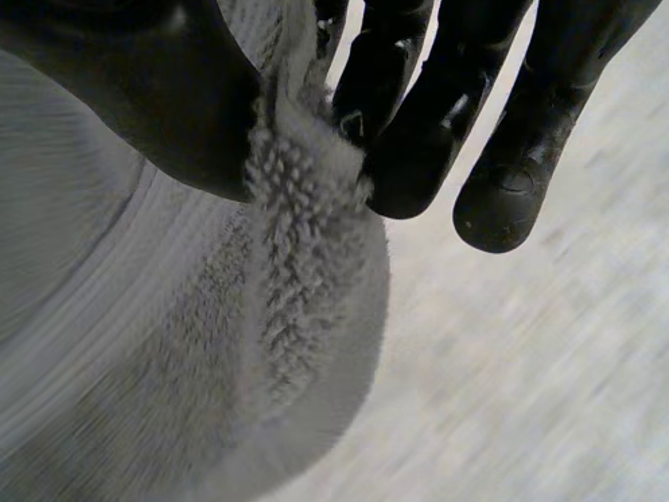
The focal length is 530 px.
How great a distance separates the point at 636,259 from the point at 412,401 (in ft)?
1.10

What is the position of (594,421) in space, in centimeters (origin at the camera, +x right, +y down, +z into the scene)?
(28.4, 18.7, 58.1)

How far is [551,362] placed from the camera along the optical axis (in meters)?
0.59

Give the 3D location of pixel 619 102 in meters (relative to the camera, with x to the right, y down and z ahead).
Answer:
(0.373, -0.194, 0.693)

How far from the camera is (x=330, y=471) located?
0.51m

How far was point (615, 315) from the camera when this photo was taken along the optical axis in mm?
618

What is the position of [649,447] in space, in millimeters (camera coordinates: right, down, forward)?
(348, 217, 587)

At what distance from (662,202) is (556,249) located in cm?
17.2

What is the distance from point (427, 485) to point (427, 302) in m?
0.18

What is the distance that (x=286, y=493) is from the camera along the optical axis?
0.50 meters

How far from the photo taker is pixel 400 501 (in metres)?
0.52

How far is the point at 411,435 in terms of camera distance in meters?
0.54

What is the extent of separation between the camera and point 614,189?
2.166 feet

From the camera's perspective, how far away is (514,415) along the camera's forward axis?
0.56 m

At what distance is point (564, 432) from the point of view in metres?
0.57

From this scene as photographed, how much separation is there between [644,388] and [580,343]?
90 millimetres

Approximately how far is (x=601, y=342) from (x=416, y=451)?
9.94 inches

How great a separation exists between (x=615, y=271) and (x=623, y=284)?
18 mm
